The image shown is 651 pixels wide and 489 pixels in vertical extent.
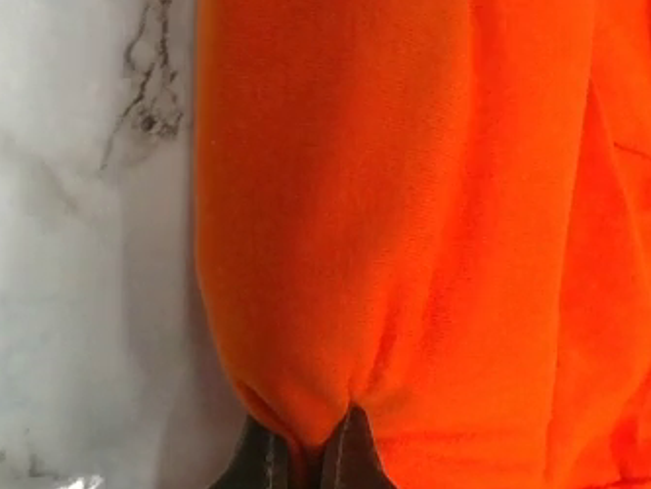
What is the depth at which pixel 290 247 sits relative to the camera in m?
0.122

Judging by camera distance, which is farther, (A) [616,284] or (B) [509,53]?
(A) [616,284]

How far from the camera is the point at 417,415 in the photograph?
5.45 inches

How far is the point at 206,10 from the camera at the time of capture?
13.2 cm

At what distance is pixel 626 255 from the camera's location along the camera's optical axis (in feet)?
0.597

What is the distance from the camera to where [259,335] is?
121mm

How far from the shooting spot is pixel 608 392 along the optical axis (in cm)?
18.8

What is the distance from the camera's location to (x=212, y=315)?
0.420 feet

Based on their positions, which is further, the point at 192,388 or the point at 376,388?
the point at 192,388

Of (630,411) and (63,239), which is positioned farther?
(630,411)

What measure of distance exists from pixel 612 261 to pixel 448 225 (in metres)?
0.066

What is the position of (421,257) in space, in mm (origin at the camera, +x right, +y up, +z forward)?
(16, -2, 130)

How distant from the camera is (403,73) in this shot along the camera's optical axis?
0.416 ft

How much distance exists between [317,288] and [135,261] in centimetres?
5.4

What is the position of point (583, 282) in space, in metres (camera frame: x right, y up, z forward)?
(0.061, -0.009, 0.180)

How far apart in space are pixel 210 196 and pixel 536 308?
0.211 feet

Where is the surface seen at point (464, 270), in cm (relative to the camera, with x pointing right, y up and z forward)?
(2.5, -0.5, 13.7)

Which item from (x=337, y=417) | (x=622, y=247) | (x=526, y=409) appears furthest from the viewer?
(x=622, y=247)

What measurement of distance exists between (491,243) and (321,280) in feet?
0.119

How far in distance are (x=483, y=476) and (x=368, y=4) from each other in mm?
92

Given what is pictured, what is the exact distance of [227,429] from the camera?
0.562 ft

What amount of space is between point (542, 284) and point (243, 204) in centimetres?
6.0

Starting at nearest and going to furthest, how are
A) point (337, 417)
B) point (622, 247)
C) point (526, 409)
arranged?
point (337, 417), point (526, 409), point (622, 247)
